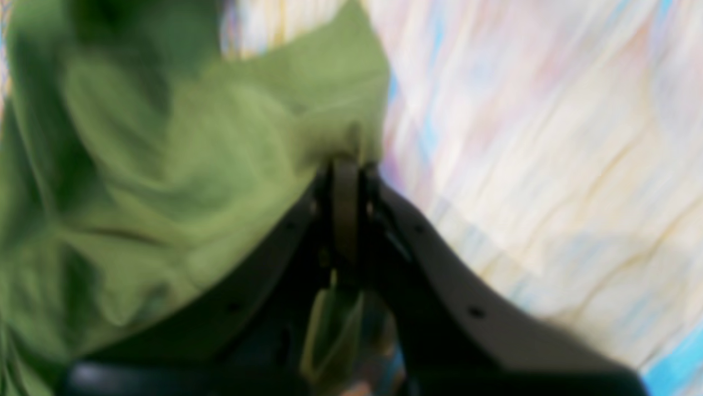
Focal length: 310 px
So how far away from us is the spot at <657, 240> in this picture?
approximately 10.6 centimeters
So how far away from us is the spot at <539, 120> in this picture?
approximately 12.5 centimeters
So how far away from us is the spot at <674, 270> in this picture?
approximately 10.4 centimeters
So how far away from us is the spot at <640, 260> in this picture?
approximately 10.8 centimeters
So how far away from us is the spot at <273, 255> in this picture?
approximately 7.3 centimeters
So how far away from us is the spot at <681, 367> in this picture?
approximately 10.2 centimeters
